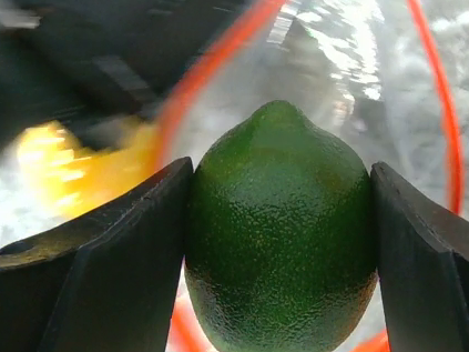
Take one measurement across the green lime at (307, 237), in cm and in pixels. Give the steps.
Actual span ≈ 5.6 cm
Endpoints: (185, 237), (375, 237)
Span in the image = 375 − 185 = 190 px
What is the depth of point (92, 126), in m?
0.13
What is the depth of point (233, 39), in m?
0.22
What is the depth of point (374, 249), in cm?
13.1
